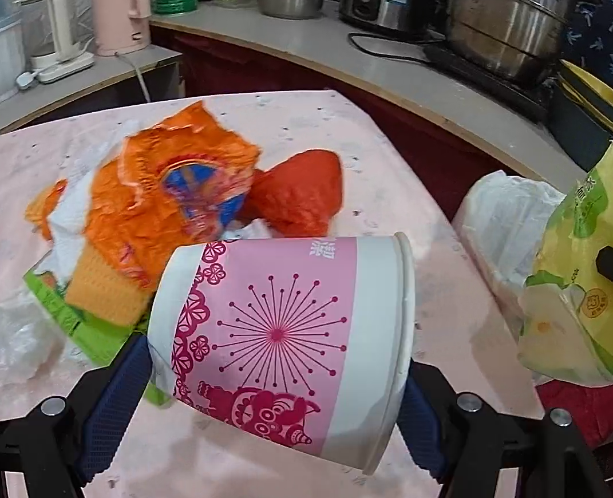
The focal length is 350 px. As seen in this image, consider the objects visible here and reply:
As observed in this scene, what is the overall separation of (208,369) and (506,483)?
241 millimetres

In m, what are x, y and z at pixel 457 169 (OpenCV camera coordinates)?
(0.268, -0.135, 0.566)

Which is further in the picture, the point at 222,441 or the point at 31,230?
the point at 31,230

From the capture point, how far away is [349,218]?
1.114 ft

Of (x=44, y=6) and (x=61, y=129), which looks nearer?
(x=61, y=129)

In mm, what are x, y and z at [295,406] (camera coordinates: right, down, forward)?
(-2, 45, 94)

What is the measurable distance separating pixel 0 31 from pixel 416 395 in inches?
32.37

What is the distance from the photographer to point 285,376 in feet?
0.312

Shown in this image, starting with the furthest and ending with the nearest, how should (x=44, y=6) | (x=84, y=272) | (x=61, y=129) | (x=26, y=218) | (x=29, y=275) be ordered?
1. (x=44, y=6)
2. (x=61, y=129)
3. (x=26, y=218)
4. (x=29, y=275)
5. (x=84, y=272)

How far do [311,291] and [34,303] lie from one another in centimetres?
26.2

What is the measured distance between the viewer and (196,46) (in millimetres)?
710

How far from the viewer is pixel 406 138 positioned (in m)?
0.571

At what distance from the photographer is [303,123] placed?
1.456 feet

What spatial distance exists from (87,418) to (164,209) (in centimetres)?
15.3

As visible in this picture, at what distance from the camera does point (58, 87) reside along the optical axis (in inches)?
21.21

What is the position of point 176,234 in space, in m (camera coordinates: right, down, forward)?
(-0.079, -0.008, 0.203)

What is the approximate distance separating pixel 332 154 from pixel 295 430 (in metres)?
0.243

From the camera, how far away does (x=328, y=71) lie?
1.764 feet

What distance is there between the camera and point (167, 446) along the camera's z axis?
0.184 m

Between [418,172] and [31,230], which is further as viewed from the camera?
[418,172]

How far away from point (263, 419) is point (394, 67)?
643mm

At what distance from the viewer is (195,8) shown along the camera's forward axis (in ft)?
2.528

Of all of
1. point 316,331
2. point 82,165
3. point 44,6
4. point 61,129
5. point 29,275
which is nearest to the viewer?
point 316,331
